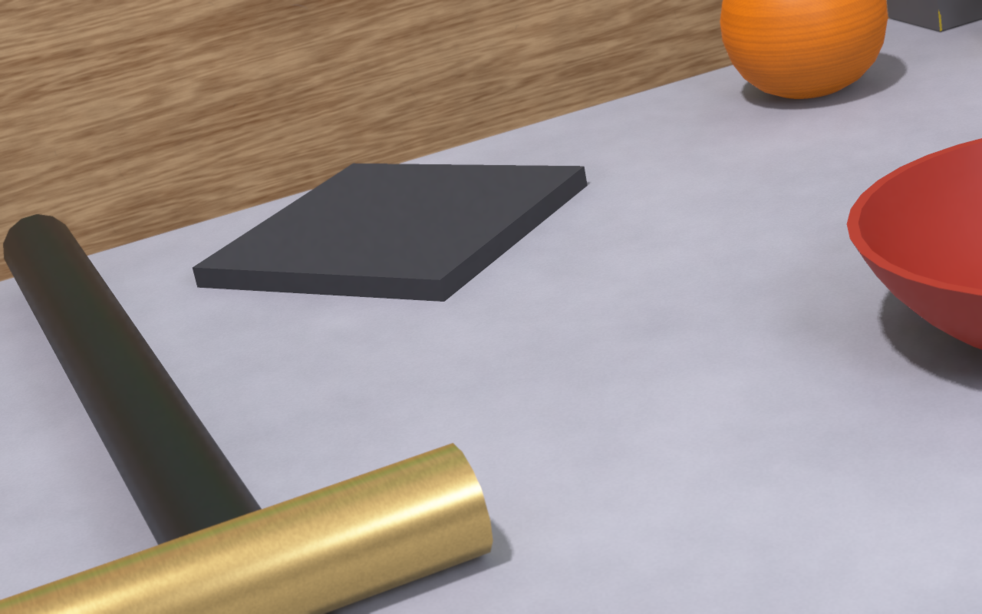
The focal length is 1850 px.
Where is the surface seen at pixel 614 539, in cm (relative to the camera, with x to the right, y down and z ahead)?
(2.8, 5.3, 42.3)

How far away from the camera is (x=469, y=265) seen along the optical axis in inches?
23.06

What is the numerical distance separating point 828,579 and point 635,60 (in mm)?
762

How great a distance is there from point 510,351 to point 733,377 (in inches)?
2.81

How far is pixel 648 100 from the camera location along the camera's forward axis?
73.0cm

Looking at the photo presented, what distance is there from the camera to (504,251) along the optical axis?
1.980 ft

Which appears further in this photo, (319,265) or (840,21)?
(840,21)

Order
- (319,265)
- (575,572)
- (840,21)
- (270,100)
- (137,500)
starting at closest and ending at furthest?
(575,572) < (137,500) < (319,265) < (840,21) < (270,100)

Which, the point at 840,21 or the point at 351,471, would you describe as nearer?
the point at 351,471

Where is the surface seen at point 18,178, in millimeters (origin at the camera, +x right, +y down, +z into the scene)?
(-257, -70, 1004)

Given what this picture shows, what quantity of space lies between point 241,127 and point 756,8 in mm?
442

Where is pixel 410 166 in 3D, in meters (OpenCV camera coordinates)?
(-0.030, -0.052, 0.682)

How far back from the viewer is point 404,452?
482 millimetres

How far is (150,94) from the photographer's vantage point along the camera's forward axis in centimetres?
101.8

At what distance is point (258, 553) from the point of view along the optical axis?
0.40m

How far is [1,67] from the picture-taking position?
3.225 feet

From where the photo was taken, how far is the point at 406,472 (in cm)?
41.3

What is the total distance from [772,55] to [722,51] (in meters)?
0.48

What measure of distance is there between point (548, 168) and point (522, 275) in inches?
3.14

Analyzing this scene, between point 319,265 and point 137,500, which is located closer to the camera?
point 137,500

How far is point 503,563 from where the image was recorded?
0.42 meters

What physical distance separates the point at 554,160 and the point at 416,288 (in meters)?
0.12

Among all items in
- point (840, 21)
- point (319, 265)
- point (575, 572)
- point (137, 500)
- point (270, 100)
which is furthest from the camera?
point (270, 100)
